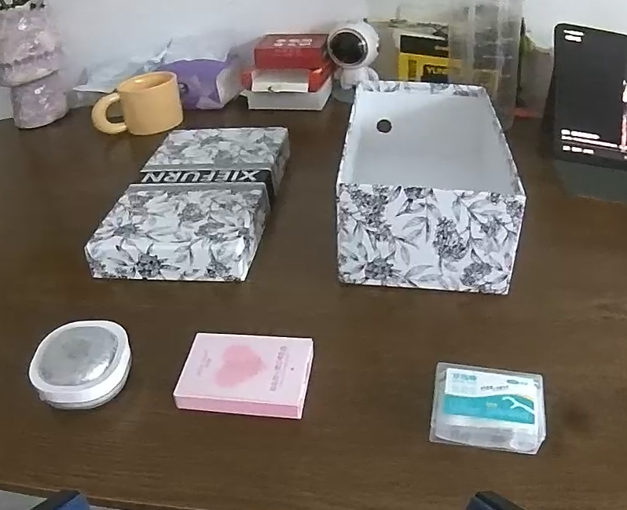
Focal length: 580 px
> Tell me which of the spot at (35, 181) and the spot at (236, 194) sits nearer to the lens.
Closer: the spot at (236, 194)
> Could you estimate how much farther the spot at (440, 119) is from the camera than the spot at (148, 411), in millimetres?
Approximately 277 mm.
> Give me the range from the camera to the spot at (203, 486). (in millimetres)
348 mm or so.
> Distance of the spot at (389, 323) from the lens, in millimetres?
It's roughly 469 mm from the lens.
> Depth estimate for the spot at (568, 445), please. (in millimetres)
The camera is 360 mm from the spot at (568, 445).
